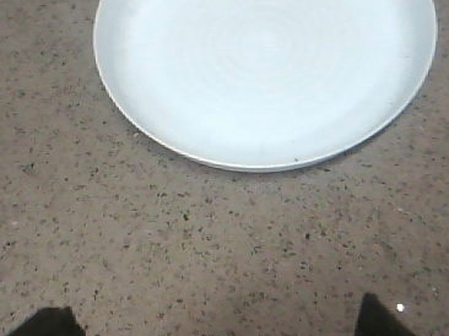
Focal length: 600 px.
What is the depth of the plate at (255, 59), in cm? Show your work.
True size ≈ 17.7 cm
Edge pixels: (96, 60), (432, 60)
Apparent size = 432 − 96 = 336 px
Depth = focal length × true size / apparent size = 600 × 17.7 / 336 = 31.6 cm
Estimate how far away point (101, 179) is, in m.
0.317
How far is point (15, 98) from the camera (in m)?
0.344
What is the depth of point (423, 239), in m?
0.290
